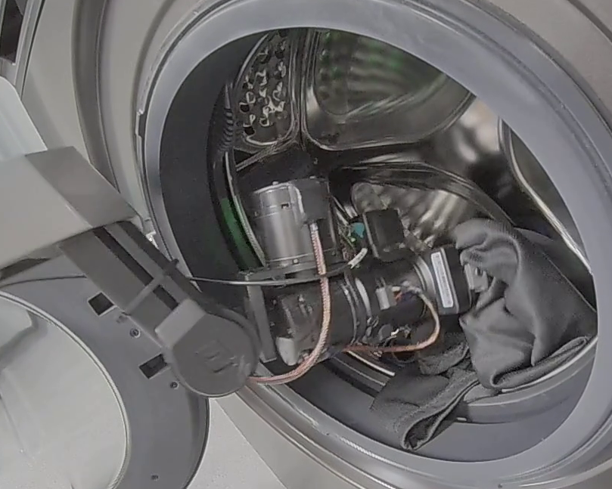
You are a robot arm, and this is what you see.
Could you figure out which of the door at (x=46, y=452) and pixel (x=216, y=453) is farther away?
pixel (x=216, y=453)
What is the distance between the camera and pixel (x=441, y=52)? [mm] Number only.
114
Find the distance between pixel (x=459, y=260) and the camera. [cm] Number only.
29.2
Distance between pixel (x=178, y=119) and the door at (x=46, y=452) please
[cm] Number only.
37.4
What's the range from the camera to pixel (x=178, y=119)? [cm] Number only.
23.6
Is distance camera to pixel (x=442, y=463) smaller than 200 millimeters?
no
